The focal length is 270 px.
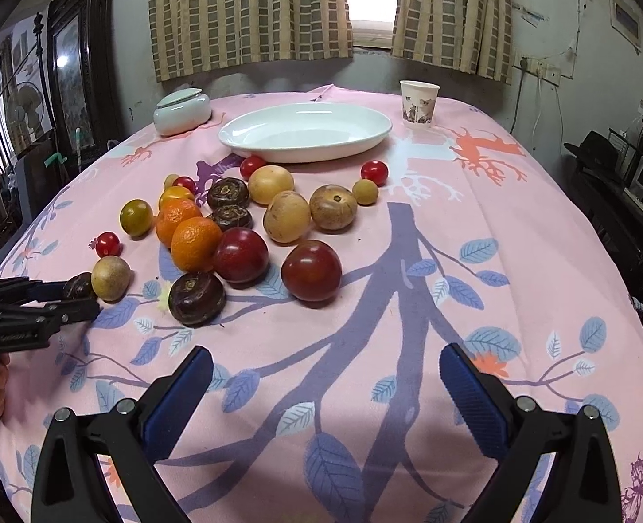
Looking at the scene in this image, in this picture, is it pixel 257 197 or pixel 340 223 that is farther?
pixel 257 197

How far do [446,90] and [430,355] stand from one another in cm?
114.3

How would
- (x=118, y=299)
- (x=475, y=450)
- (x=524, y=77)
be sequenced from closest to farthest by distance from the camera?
(x=475, y=450) < (x=118, y=299) < (x=524, y=77)

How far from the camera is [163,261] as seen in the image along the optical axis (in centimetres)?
21.7

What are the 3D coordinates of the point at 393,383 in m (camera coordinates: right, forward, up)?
(0.040, 0.139, -0.068)

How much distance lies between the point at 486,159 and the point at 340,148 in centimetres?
21.8

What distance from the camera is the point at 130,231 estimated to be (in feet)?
0.761

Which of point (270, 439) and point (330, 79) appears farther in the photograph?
point (330, 79)

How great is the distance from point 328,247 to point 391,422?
0.112 m

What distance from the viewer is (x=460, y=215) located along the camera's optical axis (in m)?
0.239

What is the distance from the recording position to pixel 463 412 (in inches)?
3.13

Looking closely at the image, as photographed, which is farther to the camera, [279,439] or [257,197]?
[257,197]

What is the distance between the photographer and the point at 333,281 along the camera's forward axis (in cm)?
16.8

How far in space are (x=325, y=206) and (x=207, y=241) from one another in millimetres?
96

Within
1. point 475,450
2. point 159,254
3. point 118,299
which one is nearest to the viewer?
point 475,450

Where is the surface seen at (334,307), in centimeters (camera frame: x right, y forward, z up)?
(0.9, 17.9, -3.0)

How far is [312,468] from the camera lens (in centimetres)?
10.7

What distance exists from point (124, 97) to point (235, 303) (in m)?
1.702

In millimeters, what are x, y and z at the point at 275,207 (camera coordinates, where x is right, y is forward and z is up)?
(-35, 207, 42)

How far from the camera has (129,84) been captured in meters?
0.992

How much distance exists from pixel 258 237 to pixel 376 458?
0.157 meters

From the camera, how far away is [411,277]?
19.3cm

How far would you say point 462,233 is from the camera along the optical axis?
22.2 centimetres
